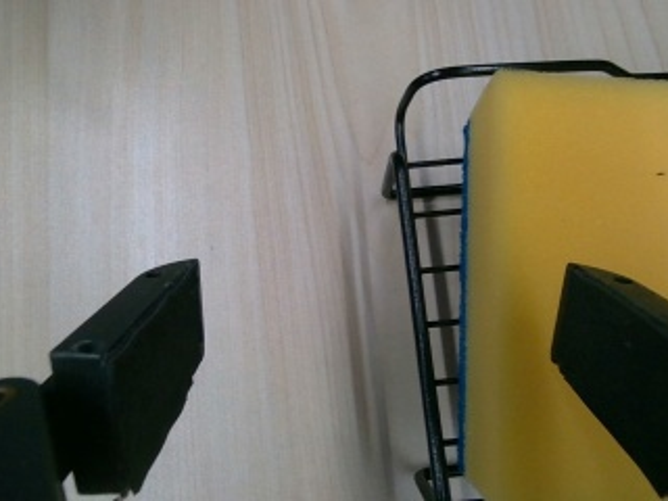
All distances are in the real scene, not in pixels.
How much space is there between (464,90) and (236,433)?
166 millimetres

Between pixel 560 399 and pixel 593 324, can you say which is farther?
pixel 560 399

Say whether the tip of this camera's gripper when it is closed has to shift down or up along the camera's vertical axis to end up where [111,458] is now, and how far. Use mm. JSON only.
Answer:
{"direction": "down", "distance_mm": 18}

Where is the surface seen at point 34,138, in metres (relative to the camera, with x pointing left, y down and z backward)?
(0.125, -0.047, -0.187)

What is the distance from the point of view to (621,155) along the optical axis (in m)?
0.118

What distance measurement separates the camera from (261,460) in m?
0.166

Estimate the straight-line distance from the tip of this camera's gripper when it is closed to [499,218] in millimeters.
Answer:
39

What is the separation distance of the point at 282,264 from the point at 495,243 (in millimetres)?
87

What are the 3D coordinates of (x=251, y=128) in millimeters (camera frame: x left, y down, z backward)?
(34, -51, -189)

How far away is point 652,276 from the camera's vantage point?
0.113 m

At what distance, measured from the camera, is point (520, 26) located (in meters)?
0.198

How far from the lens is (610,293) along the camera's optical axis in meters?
0.079

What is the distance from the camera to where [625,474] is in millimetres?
105

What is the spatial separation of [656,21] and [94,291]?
0.867 ft

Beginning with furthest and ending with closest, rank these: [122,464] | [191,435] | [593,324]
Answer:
1. [191,435]
2. [593,324]
3. [122,464]

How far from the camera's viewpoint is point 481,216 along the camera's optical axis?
0.410 feet

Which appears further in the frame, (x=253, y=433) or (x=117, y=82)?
(x=117, y=82)

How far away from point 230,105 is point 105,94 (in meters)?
0.054

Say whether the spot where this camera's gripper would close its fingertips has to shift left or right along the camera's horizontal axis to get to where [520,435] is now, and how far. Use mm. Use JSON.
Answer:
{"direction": "right", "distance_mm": 36}

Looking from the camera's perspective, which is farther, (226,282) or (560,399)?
(226,282)

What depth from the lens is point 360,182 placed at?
0.607 ft

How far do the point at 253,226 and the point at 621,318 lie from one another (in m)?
0.134

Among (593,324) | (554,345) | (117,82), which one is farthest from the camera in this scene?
(117,82)

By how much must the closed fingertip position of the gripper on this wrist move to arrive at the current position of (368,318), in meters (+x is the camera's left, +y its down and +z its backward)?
(-0.005, 0.018, -0.063)

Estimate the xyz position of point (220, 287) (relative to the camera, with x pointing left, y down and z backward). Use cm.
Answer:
(4.4, 1.4, -17.7)

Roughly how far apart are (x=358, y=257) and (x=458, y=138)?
6.6cm

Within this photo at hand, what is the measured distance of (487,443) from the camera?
0.367 ft
